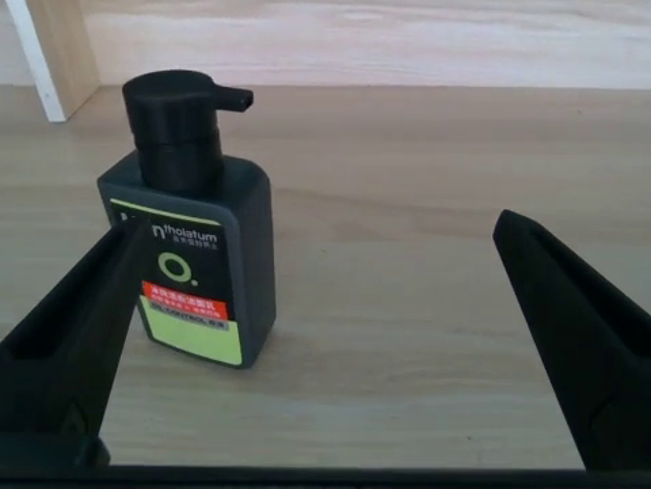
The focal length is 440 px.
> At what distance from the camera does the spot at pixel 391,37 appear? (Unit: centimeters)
49.4 centimeters.
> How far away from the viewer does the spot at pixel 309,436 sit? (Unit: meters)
0.200 meters.
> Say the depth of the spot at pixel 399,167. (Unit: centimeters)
38.0 centimeters.
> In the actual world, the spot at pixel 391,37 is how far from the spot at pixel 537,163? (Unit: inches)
8.6 inches.
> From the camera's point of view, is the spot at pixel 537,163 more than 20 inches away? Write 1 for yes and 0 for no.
0
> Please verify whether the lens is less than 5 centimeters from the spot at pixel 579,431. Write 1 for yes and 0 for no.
0
